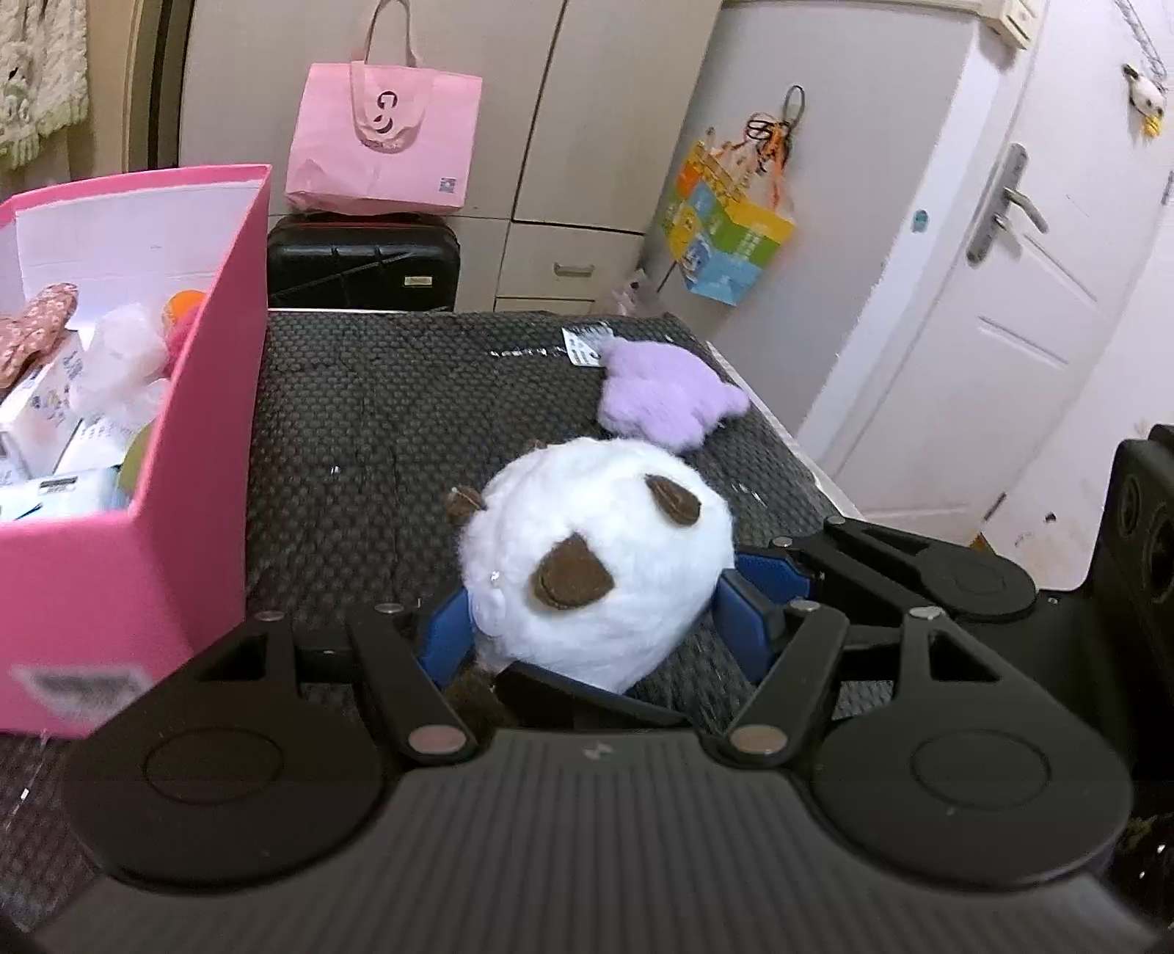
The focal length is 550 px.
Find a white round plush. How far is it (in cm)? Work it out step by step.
Pixel: (585, 488)
Endpoints: (461, 539), (717, 580)
Size in the image = sqrt((717 - 461)**2 + (580 - 539)**2) = 259 px
Actual size ~ 7.0 cm
Distance from the camera = focal length * actual size / size in the image = 550 * 7.0 / 259 = 14.9 cm
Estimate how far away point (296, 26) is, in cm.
62.2
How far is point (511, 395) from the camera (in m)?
0.327
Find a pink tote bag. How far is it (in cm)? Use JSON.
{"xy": [381, 137], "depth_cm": 75.1}
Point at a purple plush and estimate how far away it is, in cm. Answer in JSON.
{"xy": [662, 395], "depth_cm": 30.4}
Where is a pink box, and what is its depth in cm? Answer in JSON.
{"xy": [152, 243], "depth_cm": 24.1}
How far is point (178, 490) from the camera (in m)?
0.103
